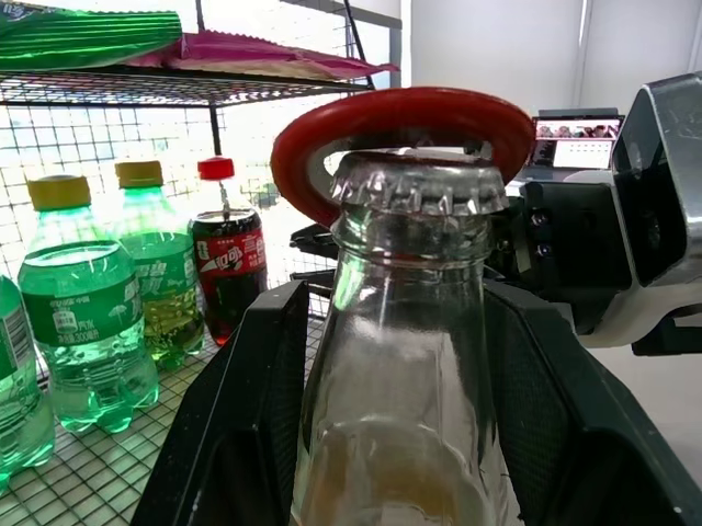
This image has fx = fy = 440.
1. How far is the red bottle opener at (402, 121) away from the cap at (415, 180)? Reply in plain English.
Straight-line distance, the red bottle opener at (402, 121) to the cap at (415, 180): 1.0 cm.
2. Tell me the distance from the camera to the cap at (415, 180). Answer in a sentence.
The cap at (415, 180) lies at roughly 7.0 cm from the camera.
3. how far is pixel (488, 162) from pixel (203, 256) in real life
Answer in a sentence.
A string stretched from pixel (203, 256) to pixel (488, 162) would measure 31.2 cm.
4. What's the z-distance of the red bottle opener at (402, 121) from the camera? Answer in a sentence.
Relative to the camera, the red bottle opener at (402, 121) sits at a depth of 6.9 cm.
5. Which of these is closer to the viewer: pixel (184, 335) or pixel (234, 45)? Answer in a sentence.
Between pixel (184, 335) and pixel (234, 45), the lens is nearest to pixel (234, 45).
6. What is the distance between the camera and pixel (291, 198)? Answer in a sentence.
Relative to the camera, pixel (291, 198) sits at a depth of 8.8 cm.
7. What depth does the camera see pixel (352, 421) at? Answer in a sentence.
From the look of it, pixel (352, 421) is 8.4 cm from the camera.
8. Of the two, pixel (159, 285) and pixel (488, 162), which is closest to the camera? Answer in a sentence.
For pixel (159, 285) versus pixel (488, 162), closer to the camera is pixel (488, 162).
